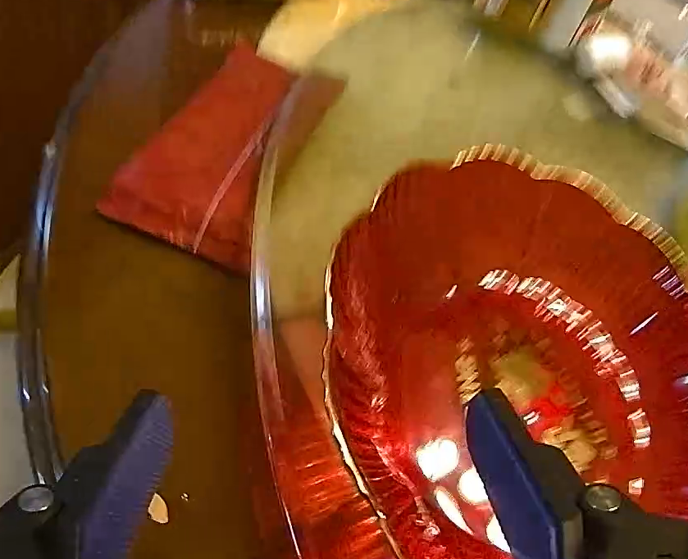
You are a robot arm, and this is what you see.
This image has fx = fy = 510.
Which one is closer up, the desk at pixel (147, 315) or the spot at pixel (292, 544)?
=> The closer one is the spot at pixel (292, 544).
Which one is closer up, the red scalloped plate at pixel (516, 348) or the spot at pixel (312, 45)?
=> The closer one is the red scalloped plate at pixel (516, 348).
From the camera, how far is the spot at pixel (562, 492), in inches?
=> Roughly 3.0 inches from the viewpoint.
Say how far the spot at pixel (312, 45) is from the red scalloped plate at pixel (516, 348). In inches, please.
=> 11.5 inches
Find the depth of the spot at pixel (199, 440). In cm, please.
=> Roughly 18.0 centimetres from the viewpoint.
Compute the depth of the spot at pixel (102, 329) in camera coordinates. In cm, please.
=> Depth: 19.4 centimetres.
